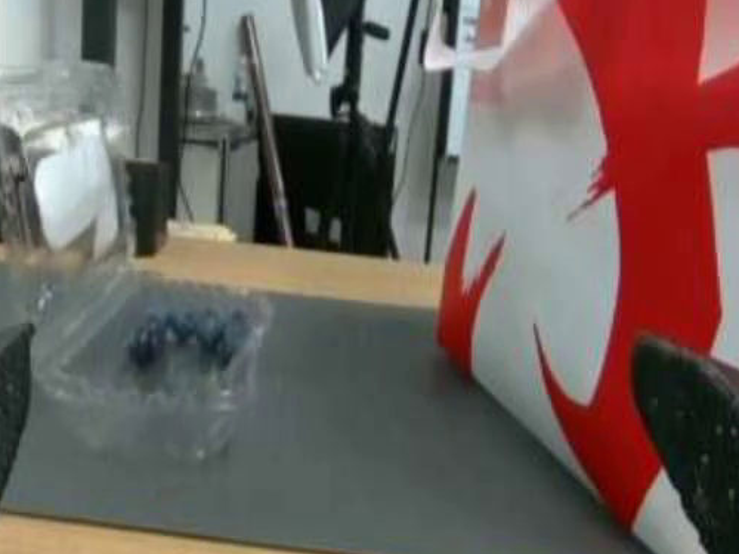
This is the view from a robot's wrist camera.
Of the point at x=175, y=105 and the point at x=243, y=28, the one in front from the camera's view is the point at x=175, y=105.
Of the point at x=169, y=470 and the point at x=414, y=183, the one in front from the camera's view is the point at x=169, y=470.
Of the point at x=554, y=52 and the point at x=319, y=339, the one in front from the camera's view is the point at x=554, y=52.
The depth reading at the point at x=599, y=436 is 13 inches.
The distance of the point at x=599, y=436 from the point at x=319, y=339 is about 10 inches.
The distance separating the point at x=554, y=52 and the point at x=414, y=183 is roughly 96 inches.
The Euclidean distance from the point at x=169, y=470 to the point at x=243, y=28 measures 99 inches.
